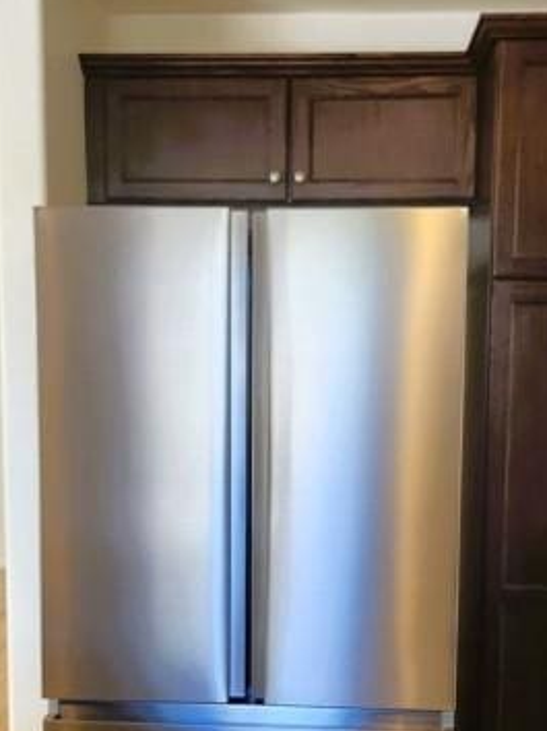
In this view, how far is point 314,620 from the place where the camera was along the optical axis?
1.98m

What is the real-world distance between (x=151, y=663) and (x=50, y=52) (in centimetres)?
149

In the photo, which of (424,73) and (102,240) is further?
(424,73)

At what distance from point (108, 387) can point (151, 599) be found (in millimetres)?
469

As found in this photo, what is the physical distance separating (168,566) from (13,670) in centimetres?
61

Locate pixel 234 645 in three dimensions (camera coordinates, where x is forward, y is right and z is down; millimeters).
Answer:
(2001, -85, 608)

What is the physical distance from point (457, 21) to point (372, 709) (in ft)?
6.53

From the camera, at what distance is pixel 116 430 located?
6.70 feet

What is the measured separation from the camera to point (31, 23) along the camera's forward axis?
2373mm

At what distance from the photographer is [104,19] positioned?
2.92 meters

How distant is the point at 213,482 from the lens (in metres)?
2.01

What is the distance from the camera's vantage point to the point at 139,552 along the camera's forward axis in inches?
79.6

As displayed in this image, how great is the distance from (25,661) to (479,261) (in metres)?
1.56

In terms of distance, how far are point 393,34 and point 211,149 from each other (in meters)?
0.68

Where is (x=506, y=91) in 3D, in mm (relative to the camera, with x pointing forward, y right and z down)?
(2402, 571, -658)

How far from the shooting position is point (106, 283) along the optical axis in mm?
2050

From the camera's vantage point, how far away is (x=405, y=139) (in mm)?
2684

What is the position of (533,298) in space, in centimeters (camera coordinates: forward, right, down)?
(238, 65, -16)

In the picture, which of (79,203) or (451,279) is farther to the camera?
(79,203)

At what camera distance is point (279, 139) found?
8.81ft

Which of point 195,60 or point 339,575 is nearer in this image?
point 339,575
